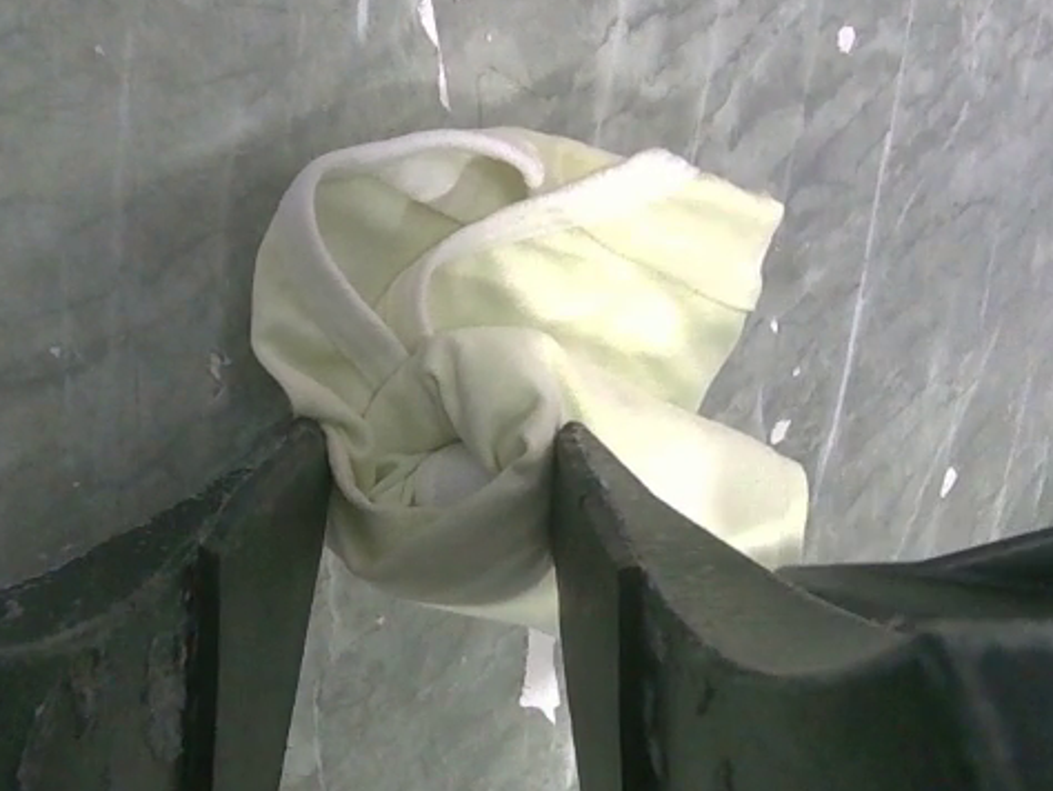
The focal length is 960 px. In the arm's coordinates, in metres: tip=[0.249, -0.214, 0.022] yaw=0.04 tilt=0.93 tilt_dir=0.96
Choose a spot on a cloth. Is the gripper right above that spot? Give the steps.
Cloth: pixel (507, 276)
Going straight down, the gripper lands at: (429, 433)
Error right in the picture ≈ 0.017 m
Error up in the picture ≈ 0.023 m
Picture right, in the arm's axes = (cos(yaw), sin(yaw)) = (cos(0.04), sin(0.04)) = (0.999, 0.040)
Picture up, in the arm's axes = (-sin(yaw), cos(yaw)) = (-0.040, 0.999)
Move = error right · picture right + error up · picture up = 0.017 · (0.999, 0.040) + 0.023 · (-0.040, 0.999) = (0.016, 0.024) m
New position = tip + move = (0.249, -0.214) + (0.016, 0.024) = (0.265, -0.190) m
Length of the move = √(0.016² + 0.024²) = 0.029 m
Lined up (within 0.02 m)? 0.029 ≥ 0.02, so no
